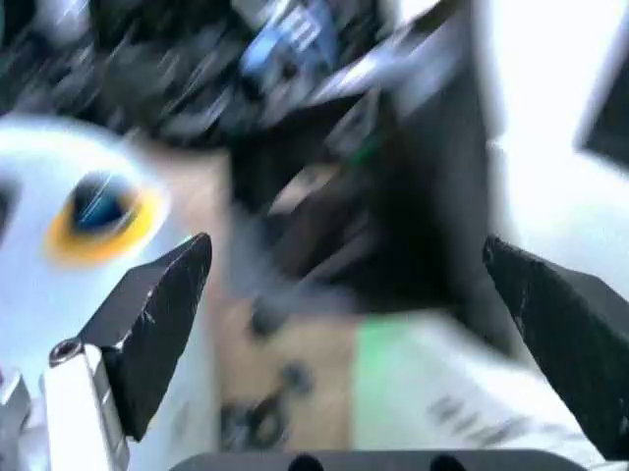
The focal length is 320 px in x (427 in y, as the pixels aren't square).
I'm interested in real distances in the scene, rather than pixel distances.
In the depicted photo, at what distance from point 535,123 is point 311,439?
22.59 inches

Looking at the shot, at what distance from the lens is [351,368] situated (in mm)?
453

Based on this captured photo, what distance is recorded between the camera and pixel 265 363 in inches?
17.88

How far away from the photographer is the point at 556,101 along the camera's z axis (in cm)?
54.4

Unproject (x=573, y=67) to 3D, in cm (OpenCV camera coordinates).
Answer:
(42.5, -20.8, 51.3)

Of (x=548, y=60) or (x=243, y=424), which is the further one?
(x=548, y=60)

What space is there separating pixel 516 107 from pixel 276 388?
596 millimetres

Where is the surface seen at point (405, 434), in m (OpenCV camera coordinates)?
(0.106, 0.167, 0.360)

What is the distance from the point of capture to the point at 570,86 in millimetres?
521

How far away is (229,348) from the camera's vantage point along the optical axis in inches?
18.58

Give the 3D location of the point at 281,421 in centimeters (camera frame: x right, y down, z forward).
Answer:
(-3.8, 17.4, 40.3)

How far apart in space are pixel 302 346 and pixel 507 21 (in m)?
0.610

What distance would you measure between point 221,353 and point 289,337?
10.2cm

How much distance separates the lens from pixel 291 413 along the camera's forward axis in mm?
409

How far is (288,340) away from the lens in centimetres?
47.8

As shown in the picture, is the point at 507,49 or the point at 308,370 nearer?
the point at 308,370

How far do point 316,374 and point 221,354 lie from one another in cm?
14.3

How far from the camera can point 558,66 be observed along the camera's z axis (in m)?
0.534

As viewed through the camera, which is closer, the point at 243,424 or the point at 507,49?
the point at 243,424

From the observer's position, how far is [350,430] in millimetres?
398

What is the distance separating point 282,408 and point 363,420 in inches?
4.07
